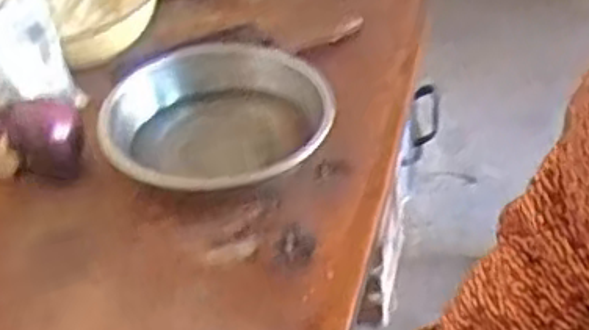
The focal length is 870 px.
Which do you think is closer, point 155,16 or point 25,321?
point 25,321

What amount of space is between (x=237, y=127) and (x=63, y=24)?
26.5 centimetres

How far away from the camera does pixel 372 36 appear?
1123mm

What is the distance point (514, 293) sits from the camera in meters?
0.433

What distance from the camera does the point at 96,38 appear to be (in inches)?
40.82

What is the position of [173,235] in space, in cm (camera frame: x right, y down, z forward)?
(-11.9, 6.9, 84.6)

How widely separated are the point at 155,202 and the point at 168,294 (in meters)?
0.108

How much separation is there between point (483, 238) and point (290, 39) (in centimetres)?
77.2

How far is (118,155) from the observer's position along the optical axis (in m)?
0.874

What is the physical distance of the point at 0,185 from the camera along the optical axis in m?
0.901

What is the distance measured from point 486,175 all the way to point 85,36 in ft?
3.301

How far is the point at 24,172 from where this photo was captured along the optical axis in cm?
90.7

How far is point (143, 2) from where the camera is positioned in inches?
41.86

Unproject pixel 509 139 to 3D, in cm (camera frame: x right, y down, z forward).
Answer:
(45.6, -5.1, 188.5)

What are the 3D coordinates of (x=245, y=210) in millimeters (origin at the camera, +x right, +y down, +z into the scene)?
(-50, 46, 870)

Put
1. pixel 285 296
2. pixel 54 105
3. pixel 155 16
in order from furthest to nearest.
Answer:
1. pixel 155 16
2. pixel 54 105
3. pixel 285 296

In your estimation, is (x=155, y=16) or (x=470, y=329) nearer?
(x=470, y=329)

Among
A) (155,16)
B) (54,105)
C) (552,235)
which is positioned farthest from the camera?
(155,16)

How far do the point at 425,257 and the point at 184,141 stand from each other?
0.845 metres

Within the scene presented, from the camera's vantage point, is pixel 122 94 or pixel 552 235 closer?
pixel 552 235

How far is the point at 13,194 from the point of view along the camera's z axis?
90.1 cm

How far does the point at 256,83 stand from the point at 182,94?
3.22 inches

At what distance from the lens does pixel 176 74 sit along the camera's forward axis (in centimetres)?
96.4
